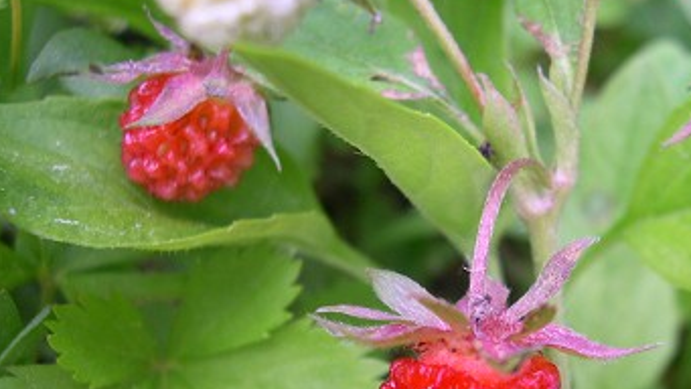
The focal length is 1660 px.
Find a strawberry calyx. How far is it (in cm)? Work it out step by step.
Position in the image: (477, 306)
Endpoints: (315, 319), (647, 347)
Size in the image = sqrt((647 - 315)**2 + (347 - 319)**2) = 333 px
Real size ~ 2.0 cm
Distance = focal length * real size / size in the image = 1660 * 2.0 / 333 = 10.0 cm
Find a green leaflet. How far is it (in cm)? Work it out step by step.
Position in the image: (390, 138)
Endpoints: (244, 45), (481, 207)
Size in the image = sqrt((481 - 244)**2 + (207 - 45)**2) = 287 px
Real size ~ 1.8 cm
Distance = focal length * real size / size in the image = 1660 * 1.8 / 287 = 10.4 cm
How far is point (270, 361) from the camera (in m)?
0.116
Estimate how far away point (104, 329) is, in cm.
11.2
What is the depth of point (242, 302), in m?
0.116
